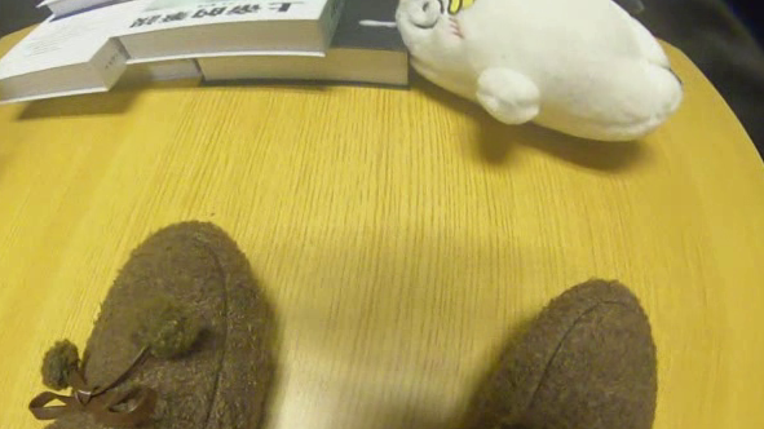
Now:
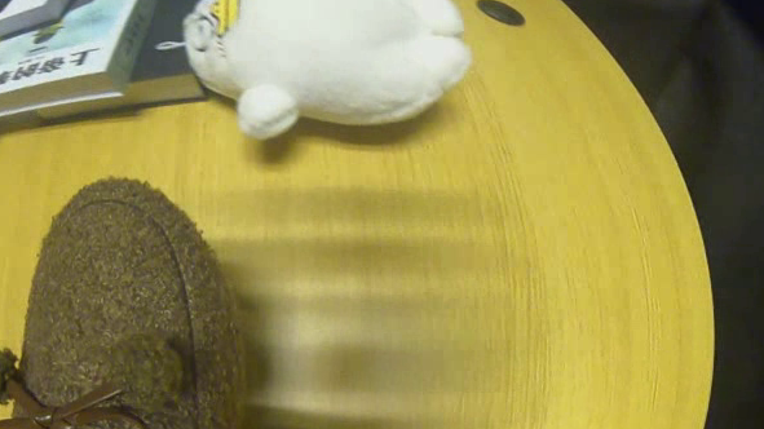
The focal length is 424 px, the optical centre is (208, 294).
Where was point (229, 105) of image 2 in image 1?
[443, 93]
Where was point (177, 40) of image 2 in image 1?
[384, 19]
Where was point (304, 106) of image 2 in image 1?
[546, 100]
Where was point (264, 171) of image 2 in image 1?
[483, 169]
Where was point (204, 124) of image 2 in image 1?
[408, 111]
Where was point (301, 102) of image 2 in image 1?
[545, 94]
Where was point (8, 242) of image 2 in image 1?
[138, 200]
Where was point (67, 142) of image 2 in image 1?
[238, 104]
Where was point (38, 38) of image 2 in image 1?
out of view
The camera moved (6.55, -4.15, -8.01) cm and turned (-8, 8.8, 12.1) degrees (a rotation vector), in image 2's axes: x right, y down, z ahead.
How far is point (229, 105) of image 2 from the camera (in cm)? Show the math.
Match in image 1: (443, 93)
Lens distortion: too large to triangulate
Estimated depth ≈ 30.3 cm
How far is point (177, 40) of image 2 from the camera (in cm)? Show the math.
Match in image 1: (384, 19)
Lens distortion: too large to triangulate
Estimated depth ≈ 28.1 cm
